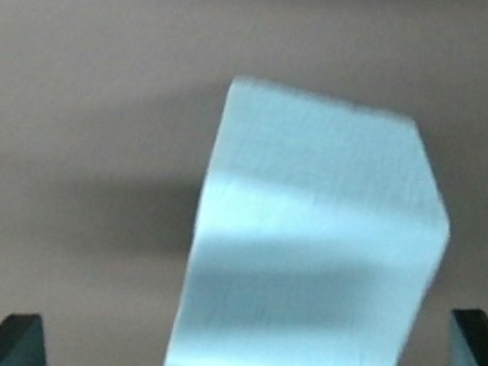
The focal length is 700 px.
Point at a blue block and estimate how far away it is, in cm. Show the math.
Pixel: (320, 216)
Edges: (195, 227), (430, 281)
Span in pixels = sqrt((430 - 195)^2 + (281 - 227)^2) = 241 px
Physical span: about 5.5 cm
Depth = focal length * physical span / span in pixels = 700 * 5.5 / 241 = 16.0 cm
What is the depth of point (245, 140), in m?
0.17
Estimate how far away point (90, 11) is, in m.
0.20
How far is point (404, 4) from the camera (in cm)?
19.8
